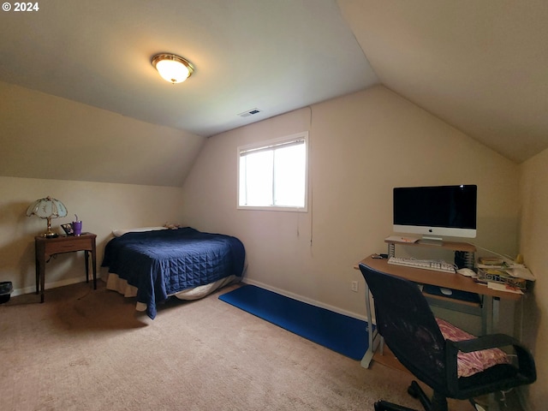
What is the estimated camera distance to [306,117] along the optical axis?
110 inches

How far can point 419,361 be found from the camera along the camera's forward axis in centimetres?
108

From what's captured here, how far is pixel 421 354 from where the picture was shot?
106cm

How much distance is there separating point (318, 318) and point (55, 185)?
13.3ft

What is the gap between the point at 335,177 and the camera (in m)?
2.56

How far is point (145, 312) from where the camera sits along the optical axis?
250 cm

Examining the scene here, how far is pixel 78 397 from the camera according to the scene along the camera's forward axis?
142 centimetres

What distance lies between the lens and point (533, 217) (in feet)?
4.50

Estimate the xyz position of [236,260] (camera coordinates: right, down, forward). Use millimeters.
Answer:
(-553, 819, 3287)

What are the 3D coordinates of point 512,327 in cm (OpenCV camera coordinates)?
(180, 92, 168)

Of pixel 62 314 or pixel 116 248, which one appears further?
pixel 116 248

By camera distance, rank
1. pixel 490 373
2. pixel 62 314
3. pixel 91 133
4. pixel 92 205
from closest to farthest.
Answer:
pixel 490 373, pixel 62 314, pixel 91 133, pixel 92 205

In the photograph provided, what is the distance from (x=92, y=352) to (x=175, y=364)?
29.4 inches

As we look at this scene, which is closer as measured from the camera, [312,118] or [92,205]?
[312,118]

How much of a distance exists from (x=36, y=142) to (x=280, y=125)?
3036 mm

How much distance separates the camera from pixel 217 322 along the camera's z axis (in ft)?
7.66

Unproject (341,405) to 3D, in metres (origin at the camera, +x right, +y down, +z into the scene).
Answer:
(0.43, 1.27, 1.41)

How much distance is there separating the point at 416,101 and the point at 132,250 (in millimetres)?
3439

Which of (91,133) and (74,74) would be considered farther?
(91,133)

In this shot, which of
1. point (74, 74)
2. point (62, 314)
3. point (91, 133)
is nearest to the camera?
point (74, 74)

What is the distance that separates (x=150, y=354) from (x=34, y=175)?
3036 mm

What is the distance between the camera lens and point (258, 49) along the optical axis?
1713 mm

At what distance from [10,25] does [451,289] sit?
3434 mm
